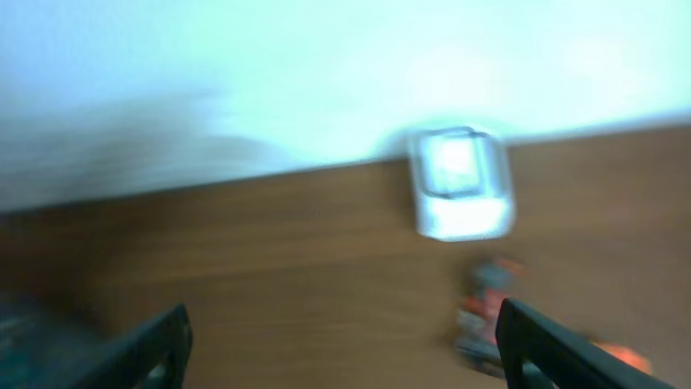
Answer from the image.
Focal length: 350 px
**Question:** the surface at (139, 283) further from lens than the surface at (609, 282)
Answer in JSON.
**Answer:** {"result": true}

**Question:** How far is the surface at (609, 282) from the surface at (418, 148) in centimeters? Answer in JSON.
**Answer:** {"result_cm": 27.0}

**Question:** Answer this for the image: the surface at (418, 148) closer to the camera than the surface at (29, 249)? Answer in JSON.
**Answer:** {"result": true}

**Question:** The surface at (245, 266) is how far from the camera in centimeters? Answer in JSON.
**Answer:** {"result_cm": 48.1}

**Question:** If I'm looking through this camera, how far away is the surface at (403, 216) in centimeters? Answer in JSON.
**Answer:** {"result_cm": 48.2}

